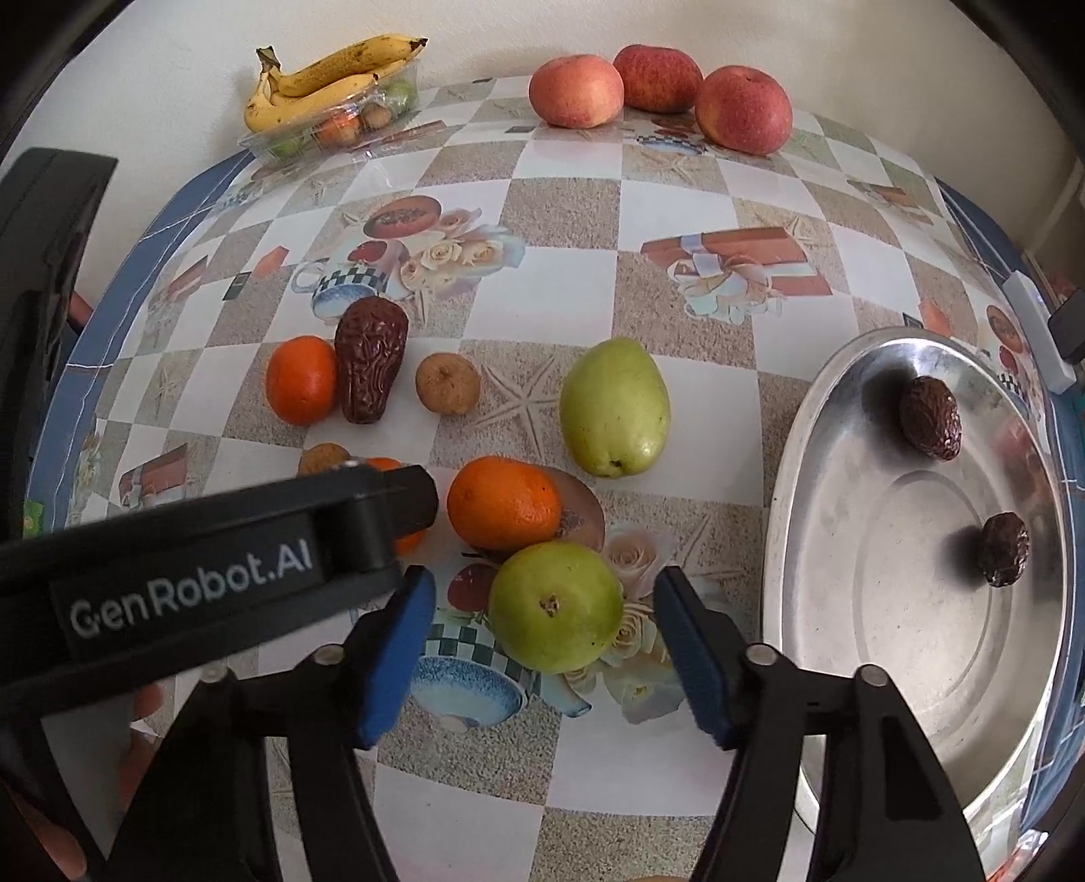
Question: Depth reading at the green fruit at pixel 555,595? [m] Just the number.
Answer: 0.096

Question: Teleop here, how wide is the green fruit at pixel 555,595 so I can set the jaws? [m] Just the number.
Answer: 0.035

